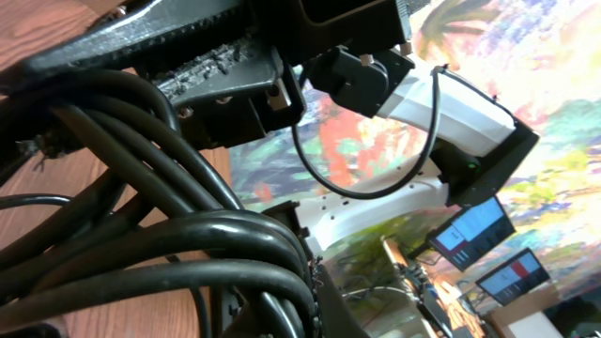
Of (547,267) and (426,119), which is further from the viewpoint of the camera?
(547,267)

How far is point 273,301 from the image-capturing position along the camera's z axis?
0.218 feet

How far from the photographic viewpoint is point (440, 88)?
0.923ft

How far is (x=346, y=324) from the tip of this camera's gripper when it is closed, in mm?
38

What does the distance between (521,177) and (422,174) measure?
1.36 m

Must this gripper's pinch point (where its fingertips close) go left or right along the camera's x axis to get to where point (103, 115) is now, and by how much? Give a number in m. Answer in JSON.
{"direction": "left", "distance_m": 0.049}

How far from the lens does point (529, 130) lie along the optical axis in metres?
0.33

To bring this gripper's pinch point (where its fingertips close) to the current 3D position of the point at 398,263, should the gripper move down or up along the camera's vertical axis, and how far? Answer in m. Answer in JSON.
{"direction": "down", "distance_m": 0.394}

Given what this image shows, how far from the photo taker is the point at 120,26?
84mm

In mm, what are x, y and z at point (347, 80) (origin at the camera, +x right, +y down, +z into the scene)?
(34, -66, 226)

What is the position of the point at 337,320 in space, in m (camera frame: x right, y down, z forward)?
(0.007, 0.030, 0.060)

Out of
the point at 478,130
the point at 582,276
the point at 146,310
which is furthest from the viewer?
the point at 582,276

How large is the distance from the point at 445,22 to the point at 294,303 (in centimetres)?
101.7

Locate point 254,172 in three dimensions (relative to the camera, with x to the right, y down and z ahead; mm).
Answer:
(-166, 10, 1086)

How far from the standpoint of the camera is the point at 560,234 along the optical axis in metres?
1.87

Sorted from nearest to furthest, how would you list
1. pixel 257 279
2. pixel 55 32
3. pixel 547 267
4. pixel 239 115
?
pixel 257 279 < pixel 239 115 < pixel 55 32 < pixel 547 267

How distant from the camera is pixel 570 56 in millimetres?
1015

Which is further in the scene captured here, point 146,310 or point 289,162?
point 289,162

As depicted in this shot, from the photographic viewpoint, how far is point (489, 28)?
91.1 cm

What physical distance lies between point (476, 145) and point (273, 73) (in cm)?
30.5

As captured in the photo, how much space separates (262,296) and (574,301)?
3268mm

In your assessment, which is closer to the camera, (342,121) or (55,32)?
(55,32)

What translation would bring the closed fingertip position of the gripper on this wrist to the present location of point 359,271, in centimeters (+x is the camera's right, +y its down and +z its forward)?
(31.5, 52.6, 157.3)

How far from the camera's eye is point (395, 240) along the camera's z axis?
157.7 centimetres

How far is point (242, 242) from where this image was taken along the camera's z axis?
62 millimetres

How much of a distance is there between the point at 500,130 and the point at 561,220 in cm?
194.3
